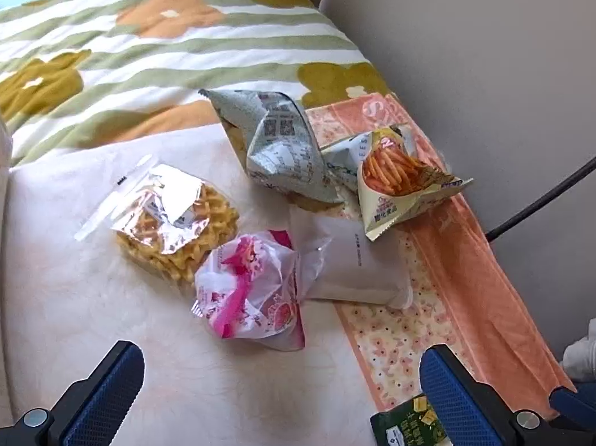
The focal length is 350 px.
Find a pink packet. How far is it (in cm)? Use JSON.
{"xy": [253, 294], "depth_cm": 20.1}
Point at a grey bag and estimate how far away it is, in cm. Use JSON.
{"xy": [278, 144], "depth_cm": 25.3}
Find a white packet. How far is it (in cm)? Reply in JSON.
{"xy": [354, 257], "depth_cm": 25.7}
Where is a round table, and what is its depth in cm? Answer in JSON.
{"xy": [227, 441], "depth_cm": 20.6}
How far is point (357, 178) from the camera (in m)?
0.313
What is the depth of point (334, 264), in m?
0.251
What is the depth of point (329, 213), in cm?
31.5
